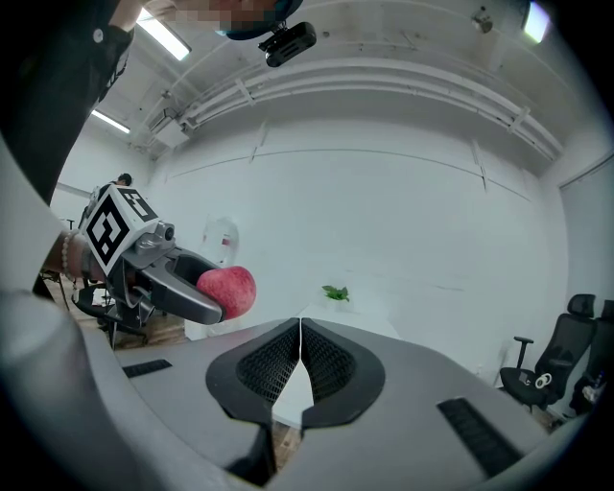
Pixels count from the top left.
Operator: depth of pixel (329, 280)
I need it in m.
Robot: 1.079 m
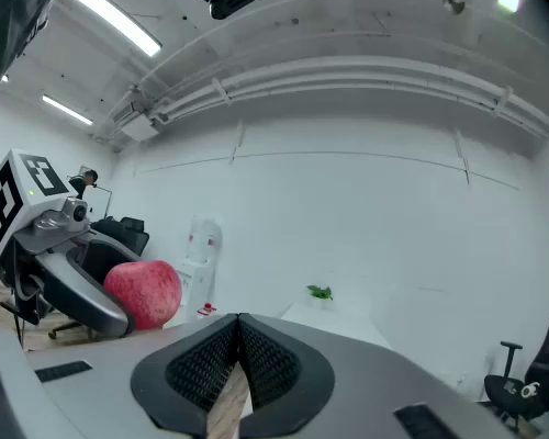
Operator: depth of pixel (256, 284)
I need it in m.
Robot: 1.399 m
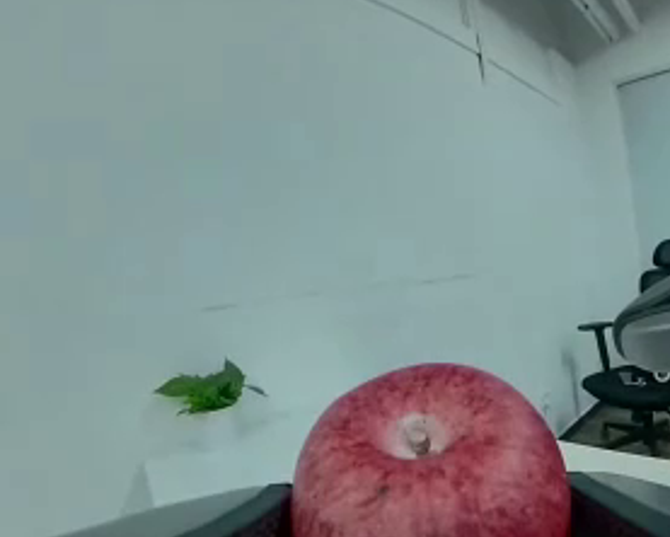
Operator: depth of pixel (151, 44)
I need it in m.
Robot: 0.833 m
